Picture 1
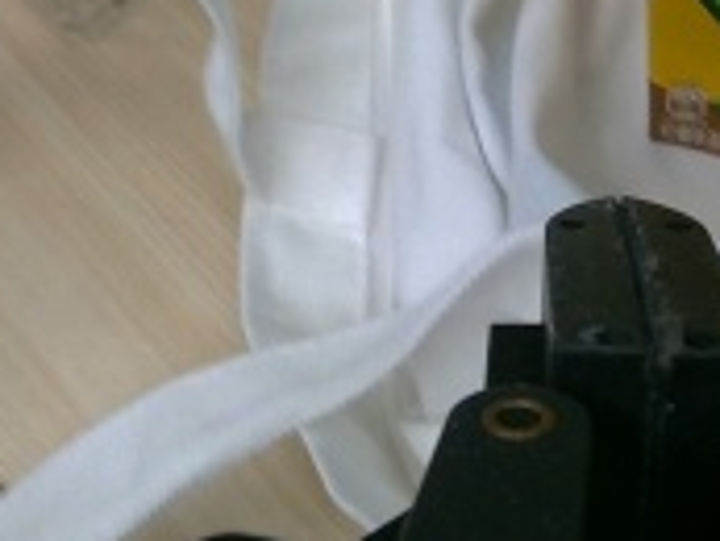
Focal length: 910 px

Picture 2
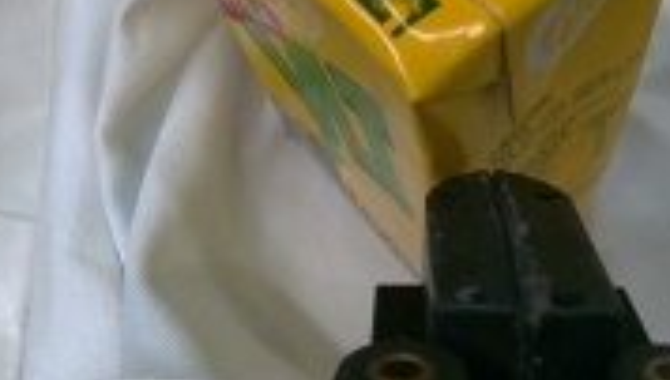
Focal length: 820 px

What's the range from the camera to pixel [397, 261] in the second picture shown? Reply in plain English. 17.7 cm or so.
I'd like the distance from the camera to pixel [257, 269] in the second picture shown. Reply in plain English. Maybe 18.1 cm.
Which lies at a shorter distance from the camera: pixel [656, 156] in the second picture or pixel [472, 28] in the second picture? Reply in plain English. Pixel [472, 28] in the second picture is closer.
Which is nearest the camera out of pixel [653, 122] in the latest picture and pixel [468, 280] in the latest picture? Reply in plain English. That would be pixel [468, 280] in the latest picture.
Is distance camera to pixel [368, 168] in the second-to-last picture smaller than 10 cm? No
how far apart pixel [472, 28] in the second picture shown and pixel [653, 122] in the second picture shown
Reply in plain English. I'd say 11.0 cm.
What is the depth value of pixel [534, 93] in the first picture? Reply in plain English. The camera is 17.1 cm from pixel [534, 93] in the first picture.
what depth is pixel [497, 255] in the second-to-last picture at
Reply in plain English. About 14.2 cm from the camera.
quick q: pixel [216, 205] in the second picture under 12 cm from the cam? No
